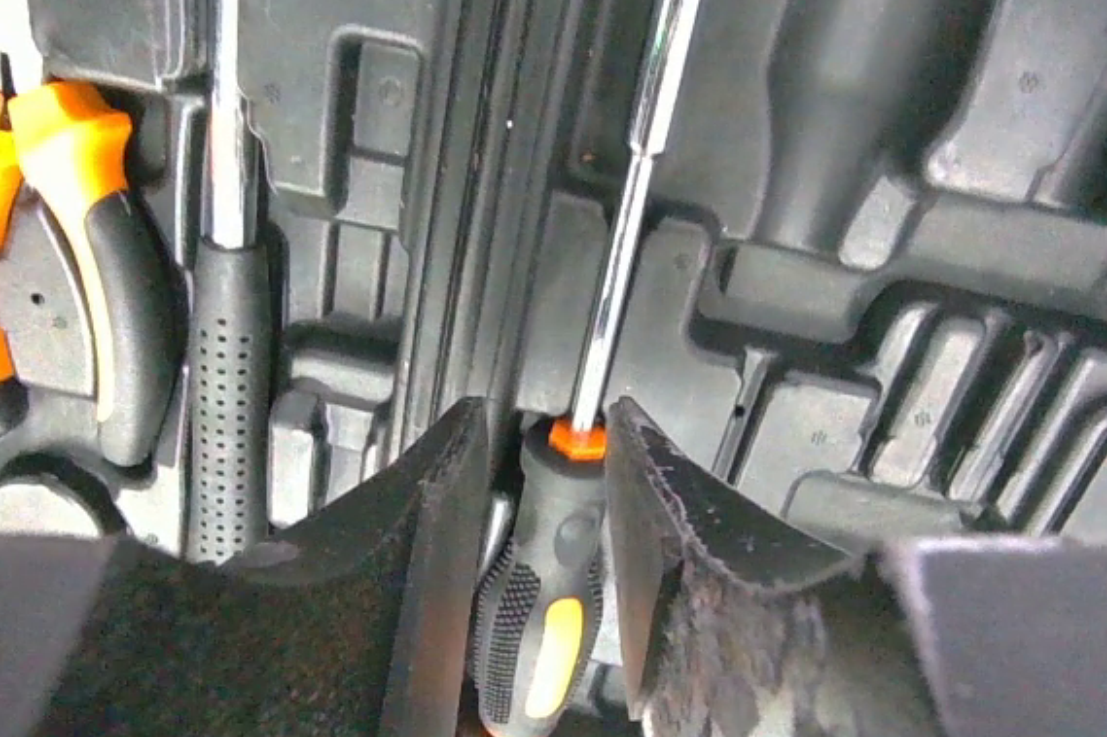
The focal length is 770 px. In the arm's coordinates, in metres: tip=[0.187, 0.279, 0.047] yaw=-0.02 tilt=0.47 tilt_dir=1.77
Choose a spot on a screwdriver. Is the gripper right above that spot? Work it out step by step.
Screwdriver: pixel (537, 603)
Where the gripper would land: (554, 371)
Error right in the image ≈ -0.003 m
Error up in the image ≈ -0.054 m
Image right, in the arm's axes = (cos(yaw), sin(yaw)) = (cos(-0.02), sin(-0.02)) = (1.000, -0.020)
Image up, in the arm's axes = (-sin(yaw), cos(yaw)) = (0.020, 1.000)
Move = error right · image right + error up · image up = -0.003 · (1.000, -0.020) + (-0.054) · (0.020, 1.000) = (-0.004, -0.054) m
Goal = tip + move = (0.187, 0.279) + (-0.004, -0.054) = (0.183, 0.225) m
Distance to move = √((-0.004)² + (-0.054)²) = 0.054 m
Lined up (within 0.02 m)? 0.054 ≥ 0.02, so no
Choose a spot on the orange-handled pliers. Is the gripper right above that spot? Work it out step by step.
Orange-handled pliers: pixel (59, 140)
Where the gripper would land: (554, 371)
Error right in the image ≈ -0.103 m
Error up in the image ≈ 0.049 m
Image right, in the arm's axes = (cos(yaw), sin(yaw)) = (cos(-0.02), sin(-0.02)) = (1.000, -0.020)
Image up, in the arm's axes = (-sin(yaw), cos(yaw)) = (0.020, 1.000)
Move = error right · image right + error up · image up = -0.103 · (1.000, -0.020) + 0.049 · (0.020, 1.000) = (-0.102, 0.051) m
Goal = tip + move = (0.187, 0.279) + (-0.102, 0.051) = (0.085, 0.330) m
Distance to move = √((-0.102)² + 0.051²) = 0.114 m
Lined up (within 0.02 m)? 0.114 ≥ 0.02, so no
